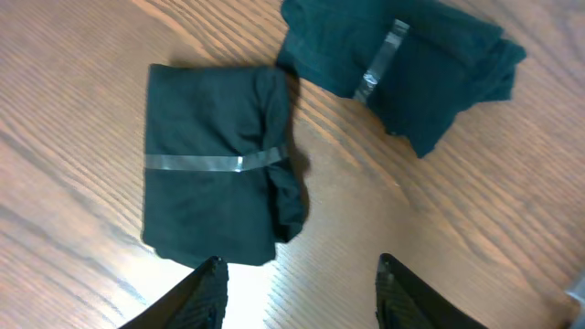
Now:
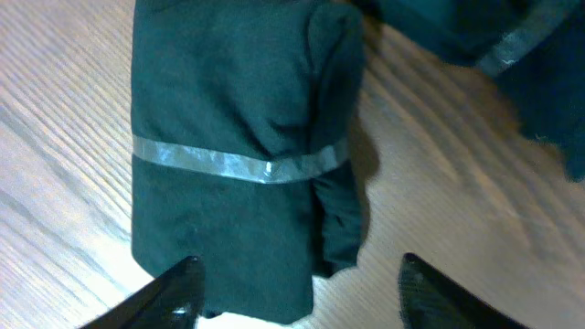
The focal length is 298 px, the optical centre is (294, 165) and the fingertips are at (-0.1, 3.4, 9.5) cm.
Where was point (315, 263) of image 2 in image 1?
[274, 223]
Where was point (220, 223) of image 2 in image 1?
[209, 203]
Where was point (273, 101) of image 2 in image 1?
[239, 123]
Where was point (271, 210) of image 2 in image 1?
[242, 188]
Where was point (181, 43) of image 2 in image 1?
[181, 95]
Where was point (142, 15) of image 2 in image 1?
[155, 80]
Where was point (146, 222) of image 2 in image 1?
[157, 212]
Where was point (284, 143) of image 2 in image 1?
[248, 145]
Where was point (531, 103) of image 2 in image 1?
[384, 113]
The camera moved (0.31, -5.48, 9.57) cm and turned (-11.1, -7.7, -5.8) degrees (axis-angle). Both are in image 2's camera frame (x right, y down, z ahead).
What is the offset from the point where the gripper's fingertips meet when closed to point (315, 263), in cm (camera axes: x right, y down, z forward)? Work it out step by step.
Same point in image 1: (274, 223)
Lens distortion: small
With the camera's turn undone = (274, 223) rotated by (11.1, 7.7, 5.8) degrees = (311, 164)
Shift in y = 164 − 263 = -99 px
Pixels from centre = 164 − 165 = -1 px
Depth = (focal length × move down − pixels from centre × move ahead) ÷ shift = (298 × (-5.48) − (-1) × 9.57) ÷ (-99) = (-1633.04 − (-9.57)) ÷ (-99) = -1623.47 ÷ (-99) = 16.4 cm
Right of the camera = (x − centre x) × depth ÷ focal length = (315 − 294) × 16.4 ÷ 298 = 1.2 cm
Down from the camera = (y − centre y) × depth ÷ focal length = (263 − 165) × 16.4 ÷ 298 = 5.4 cm
Offset = (right, down, depth) − fingertips = (1.2, 5.4, 16.4) − (-0.1, 3.4, 9.5) = (1.3, 2.0, 6.9) cm
Between the fingers? no
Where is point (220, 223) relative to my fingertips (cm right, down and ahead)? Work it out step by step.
Same point in image 1: (209, 203)
Lens distortion: small
With the camera's turn undone = (209, 203) rotated by (11.1, 7.7, 5.8) degrees = (251, 138)
Shift in y = 138 − 223 = -85 px
Pixels from centre = 138 − 165 = -27 px
Depth = (focal length × move down − pixels from centre × move ahead) ÷ shift = (298 × (-5.48) − (-27) × 9.57) ÷ (-85) = (-1633.04 − (-258.39)) ÷ (-85) = -1374.65 ÷ (-85) = 16.2 cm
Right of the camera = (x − centre x) × depth ÷ focal length = (220 − 294) × 16.2 ÷ 298 = -4.0 cm
Down from the camera = (y − centre y) × depth ÷ focal length = (223 − 165) × 16.2 ÷ 298 = 3.2 cm
Offset = (right, down, depth) − fingertips = (-4.0, 3.2, 16.2) − (-0.1, 3.4, 9.5) = (-3.9, -0.2, 6.7) cm
Between the fingers? no
